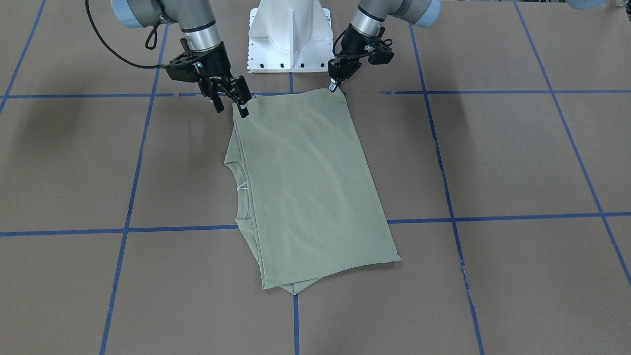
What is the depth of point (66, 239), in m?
0.80
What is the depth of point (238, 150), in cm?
90.2
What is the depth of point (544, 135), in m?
0.98
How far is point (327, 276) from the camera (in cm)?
77.9
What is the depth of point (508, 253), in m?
0.83
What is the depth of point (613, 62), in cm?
111.6
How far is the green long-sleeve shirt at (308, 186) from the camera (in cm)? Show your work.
Endpoints: (247, 206), (369, 166)
Actual size ≈ 33.1 cm
Size in the image = √((369 − 247)² + (206 − 166)²) = 128 px
Focal length ≈ 340 px
Depth = focal length × actual size ÷ size in the image = 340 × 33.1 ÷ 128 = 87.9 cm
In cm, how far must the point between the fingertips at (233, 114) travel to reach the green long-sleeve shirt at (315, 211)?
32.4
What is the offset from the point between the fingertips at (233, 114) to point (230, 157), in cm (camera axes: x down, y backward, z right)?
10.8, -2.9, -1.5
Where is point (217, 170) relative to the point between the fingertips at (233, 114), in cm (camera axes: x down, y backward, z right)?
14.2, -2.3, -4.7
